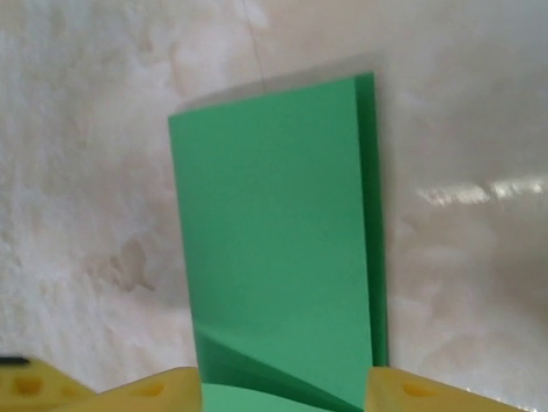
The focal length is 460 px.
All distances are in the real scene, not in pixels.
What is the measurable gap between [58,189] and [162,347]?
0.434 feet

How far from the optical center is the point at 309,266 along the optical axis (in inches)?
5.78

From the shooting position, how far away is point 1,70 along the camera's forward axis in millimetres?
338

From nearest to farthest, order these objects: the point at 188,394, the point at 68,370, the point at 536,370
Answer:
the point at 188,394, the point at 536,370, the point at 68,370

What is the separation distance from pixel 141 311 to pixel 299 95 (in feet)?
0.481

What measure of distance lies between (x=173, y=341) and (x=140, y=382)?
0.138m

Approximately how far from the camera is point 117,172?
0.760 feet

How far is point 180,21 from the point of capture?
7.11 inches

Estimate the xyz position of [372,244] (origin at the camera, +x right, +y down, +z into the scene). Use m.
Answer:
(0.028, 0.011, 0.130)

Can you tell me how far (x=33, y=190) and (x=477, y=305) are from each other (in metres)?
0.309

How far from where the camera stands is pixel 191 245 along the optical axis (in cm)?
19.3

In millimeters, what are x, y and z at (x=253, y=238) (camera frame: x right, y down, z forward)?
(-7, 12, 165)

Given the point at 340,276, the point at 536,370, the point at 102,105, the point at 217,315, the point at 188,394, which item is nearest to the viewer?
the point at 188,394

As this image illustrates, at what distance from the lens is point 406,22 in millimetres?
116

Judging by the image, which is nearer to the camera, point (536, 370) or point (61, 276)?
point (536, 370)

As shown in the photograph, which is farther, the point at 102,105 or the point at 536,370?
the point at 102,105

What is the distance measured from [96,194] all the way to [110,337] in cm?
8.3

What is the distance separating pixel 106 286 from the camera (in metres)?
0.258

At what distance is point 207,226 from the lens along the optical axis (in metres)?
0.183

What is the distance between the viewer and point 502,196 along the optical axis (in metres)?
0.104

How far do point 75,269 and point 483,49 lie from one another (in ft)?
0.862

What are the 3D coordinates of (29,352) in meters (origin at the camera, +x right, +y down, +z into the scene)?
(-0.208, 0.124, 0.385)

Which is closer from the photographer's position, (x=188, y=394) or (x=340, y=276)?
(x=188, y=394)
